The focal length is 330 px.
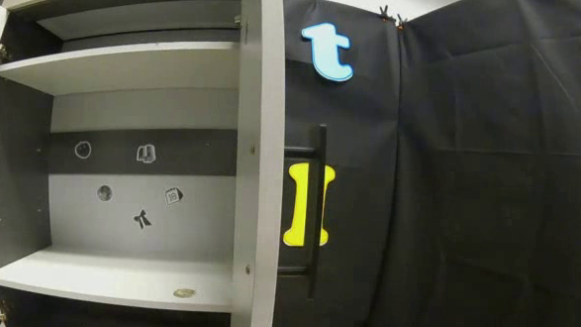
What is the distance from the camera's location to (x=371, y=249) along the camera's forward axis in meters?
1.120

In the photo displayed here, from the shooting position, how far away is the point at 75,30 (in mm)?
557

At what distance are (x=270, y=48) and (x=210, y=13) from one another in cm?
52.2

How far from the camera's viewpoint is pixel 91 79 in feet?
1.771

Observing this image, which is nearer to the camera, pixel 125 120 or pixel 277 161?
pixel 277 161

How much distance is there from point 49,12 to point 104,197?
1.660 ft

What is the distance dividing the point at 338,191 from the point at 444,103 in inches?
20.33

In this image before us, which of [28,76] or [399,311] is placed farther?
[399,311]

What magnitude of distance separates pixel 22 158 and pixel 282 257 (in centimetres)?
84.5

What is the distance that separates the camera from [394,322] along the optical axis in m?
1.012

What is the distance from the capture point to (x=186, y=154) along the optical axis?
707mm

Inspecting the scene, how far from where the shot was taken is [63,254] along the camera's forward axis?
1.807 ft

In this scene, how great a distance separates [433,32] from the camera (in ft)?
3.376

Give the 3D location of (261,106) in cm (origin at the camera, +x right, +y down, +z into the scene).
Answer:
(-1.7, -4.0, 19.3)

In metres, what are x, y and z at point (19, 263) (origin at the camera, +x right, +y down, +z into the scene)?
(-0.538, 0.214, 0.431)

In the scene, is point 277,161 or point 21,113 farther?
point 21,113

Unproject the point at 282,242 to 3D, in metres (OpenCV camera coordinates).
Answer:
(-0.022, 0.294, 1.022)

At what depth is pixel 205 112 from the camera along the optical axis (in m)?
0.721

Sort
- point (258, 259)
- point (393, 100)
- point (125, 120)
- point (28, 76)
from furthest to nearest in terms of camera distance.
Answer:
point (393, 100)
point (125, 120)
point (28, 76)
point (258, 259)

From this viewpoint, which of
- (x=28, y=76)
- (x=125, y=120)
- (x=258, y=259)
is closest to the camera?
(x=258, y=259)

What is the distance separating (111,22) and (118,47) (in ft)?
0.789

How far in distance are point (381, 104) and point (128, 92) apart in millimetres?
879

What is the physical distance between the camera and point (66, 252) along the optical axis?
568 millimetres
